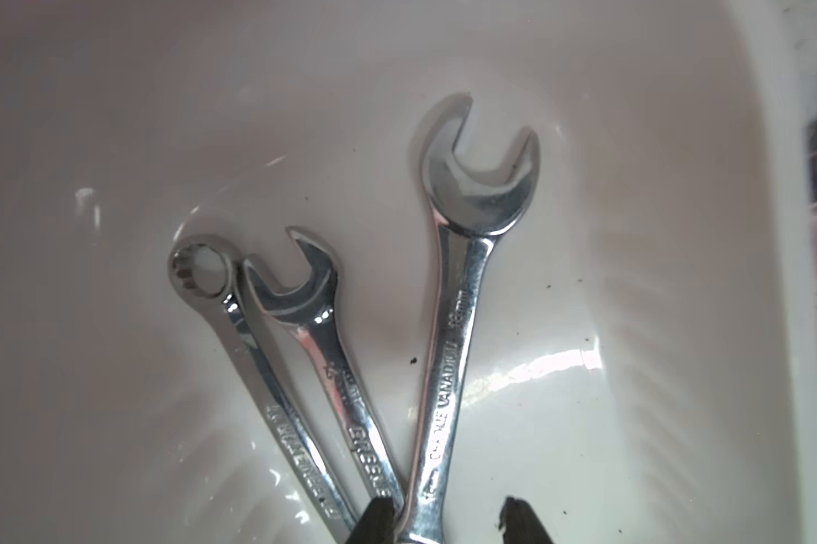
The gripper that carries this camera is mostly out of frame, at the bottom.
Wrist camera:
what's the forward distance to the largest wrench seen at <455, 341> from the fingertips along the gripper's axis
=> Around 4.9 centimeters to go.
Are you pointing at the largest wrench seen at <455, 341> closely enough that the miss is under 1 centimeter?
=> no
